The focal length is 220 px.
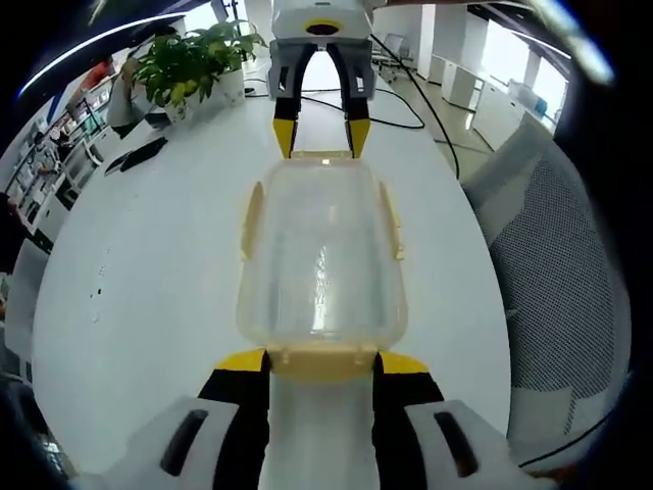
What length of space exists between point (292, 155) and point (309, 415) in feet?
0.797

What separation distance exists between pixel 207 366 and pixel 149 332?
0.095 meters

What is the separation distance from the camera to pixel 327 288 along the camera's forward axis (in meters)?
0.176

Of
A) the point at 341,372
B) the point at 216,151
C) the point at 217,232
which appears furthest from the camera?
the point at 216,151

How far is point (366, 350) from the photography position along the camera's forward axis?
0.105 m

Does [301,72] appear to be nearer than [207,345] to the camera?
Yes

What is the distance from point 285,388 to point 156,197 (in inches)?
14.62

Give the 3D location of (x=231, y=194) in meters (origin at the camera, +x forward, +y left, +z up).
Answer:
(0.280, 0.131, 0.082)

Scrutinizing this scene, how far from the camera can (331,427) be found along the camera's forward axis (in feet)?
0.461

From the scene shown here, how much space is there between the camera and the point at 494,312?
0.598 feet

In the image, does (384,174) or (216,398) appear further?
(384,174)

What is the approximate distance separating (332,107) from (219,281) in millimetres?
443

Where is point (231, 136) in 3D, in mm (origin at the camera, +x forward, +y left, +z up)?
(374, 193, 243)

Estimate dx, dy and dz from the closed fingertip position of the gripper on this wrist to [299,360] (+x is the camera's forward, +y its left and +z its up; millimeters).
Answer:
(-18, 11, -8)

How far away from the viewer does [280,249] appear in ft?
0.645

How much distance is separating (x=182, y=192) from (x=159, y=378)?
0.921 feet

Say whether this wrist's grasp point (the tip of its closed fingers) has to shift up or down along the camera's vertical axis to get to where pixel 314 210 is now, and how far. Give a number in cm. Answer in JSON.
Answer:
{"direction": "up", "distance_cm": 9.2}

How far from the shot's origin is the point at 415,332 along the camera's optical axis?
0.596 ft

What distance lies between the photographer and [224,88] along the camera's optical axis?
423mm

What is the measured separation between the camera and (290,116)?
17.0 cm

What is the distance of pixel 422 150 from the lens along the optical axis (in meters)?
0.328

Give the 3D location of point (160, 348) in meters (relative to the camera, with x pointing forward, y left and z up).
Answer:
(0.171, 0.181, -0.107)

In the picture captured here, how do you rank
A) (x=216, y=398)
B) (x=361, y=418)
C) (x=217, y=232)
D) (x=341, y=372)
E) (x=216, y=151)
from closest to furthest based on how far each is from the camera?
1. (x=216, y=398)
2. (x=341, y=372)
3. (x=361, y=418)
4. (x=217, y=232)
5. (x=216, y=151)

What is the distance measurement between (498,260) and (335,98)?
0.518m

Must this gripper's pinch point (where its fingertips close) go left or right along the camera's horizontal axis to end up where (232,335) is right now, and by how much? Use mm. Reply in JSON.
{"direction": "left", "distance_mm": 86}

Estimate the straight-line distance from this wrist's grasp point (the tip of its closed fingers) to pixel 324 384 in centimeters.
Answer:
7.3

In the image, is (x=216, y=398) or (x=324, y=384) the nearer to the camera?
(x=216, y=398)
